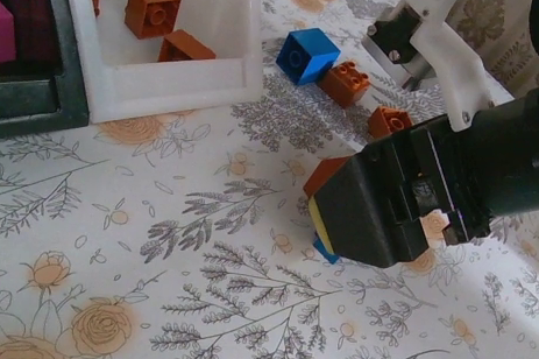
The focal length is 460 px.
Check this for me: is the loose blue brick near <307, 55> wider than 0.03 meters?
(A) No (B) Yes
B
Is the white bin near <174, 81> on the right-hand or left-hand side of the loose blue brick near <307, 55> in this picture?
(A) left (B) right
A
